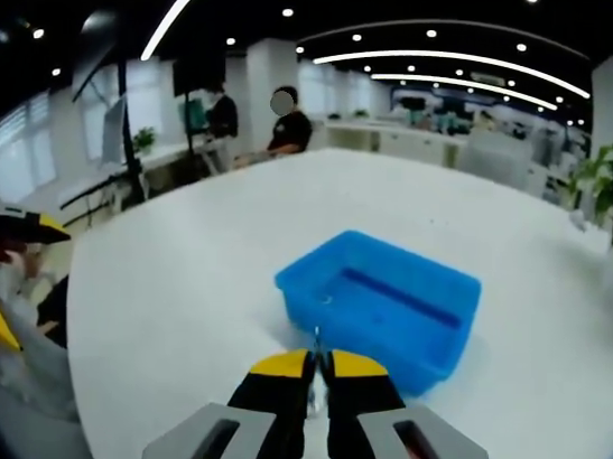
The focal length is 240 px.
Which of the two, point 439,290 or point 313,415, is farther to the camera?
point 439,290

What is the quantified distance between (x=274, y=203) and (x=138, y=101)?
4.040m

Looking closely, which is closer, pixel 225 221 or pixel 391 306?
pixel 391 306

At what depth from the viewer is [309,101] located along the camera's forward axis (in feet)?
14.351

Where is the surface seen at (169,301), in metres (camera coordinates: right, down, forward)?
(-0.176, 0.091, 0.258)

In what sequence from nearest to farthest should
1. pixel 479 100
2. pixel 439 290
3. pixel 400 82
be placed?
pixel 439 290 → pixel 479 100 → pixel 400 82

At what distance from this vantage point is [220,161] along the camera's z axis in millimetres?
2120

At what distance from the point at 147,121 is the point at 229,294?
4.145 metres

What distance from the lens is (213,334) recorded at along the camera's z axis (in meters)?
0.218

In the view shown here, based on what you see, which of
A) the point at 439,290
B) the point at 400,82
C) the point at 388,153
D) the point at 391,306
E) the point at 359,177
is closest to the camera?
the point at 439,290

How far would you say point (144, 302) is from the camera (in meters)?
0.253

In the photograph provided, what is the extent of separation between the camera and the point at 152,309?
243mm

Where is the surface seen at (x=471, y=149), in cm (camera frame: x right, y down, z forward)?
(93.6, -46.7, 106.3)

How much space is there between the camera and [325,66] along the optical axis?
4.266 meters

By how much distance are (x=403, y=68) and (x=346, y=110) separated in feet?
5.486

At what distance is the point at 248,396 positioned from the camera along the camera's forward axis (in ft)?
0.201

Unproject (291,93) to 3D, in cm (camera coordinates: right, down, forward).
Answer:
(-12.5, -107.9, 166.0)

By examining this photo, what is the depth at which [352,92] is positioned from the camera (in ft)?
15.382

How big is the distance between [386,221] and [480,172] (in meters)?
1.061

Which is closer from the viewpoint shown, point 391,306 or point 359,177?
point 391,306

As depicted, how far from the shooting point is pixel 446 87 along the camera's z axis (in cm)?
354.9

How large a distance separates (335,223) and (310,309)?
24.6cm

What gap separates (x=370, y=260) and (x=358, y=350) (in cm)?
11.8
